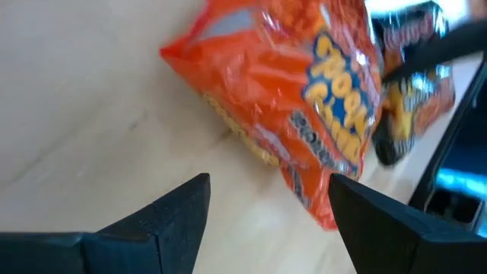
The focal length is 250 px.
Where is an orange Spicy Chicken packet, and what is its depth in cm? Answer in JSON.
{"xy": [276, 58], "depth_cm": 10.8}
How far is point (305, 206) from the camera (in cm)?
13.9
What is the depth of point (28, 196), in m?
0.092
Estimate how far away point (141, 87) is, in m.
0.111
